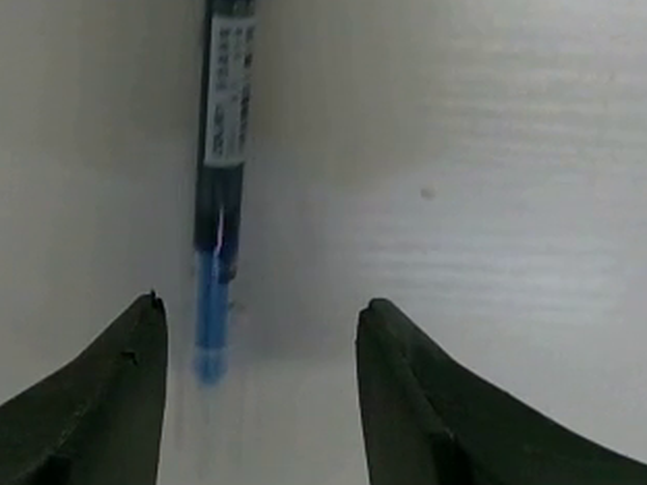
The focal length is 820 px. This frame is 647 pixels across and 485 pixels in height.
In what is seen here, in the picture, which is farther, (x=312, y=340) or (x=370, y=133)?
(x=312, y=340)

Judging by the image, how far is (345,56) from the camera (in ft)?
0.529

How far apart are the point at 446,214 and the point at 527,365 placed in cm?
4.5

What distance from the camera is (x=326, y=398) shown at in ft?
0.659

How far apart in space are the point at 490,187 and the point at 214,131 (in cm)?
6.0

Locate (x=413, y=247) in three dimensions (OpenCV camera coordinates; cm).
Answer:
(2.0, 0.1, 18.2)

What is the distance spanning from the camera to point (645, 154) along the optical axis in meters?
0.172

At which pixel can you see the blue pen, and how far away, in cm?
(227, 81), 15.7 cm

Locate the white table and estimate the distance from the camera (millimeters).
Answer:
[635, 102], 166 millimeters

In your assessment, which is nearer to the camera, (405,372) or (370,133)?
(405,372)

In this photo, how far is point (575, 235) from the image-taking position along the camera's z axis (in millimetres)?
180

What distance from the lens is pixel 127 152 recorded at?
171mm

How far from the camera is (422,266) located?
184 mm

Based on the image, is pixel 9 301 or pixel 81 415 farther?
pixel 9 301

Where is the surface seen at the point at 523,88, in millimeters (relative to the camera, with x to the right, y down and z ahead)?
(40, -31, 165)

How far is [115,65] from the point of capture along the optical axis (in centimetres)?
16.2

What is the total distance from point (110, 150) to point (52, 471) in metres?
0.106

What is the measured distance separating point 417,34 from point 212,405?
0.335 feet

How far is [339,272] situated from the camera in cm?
18.4
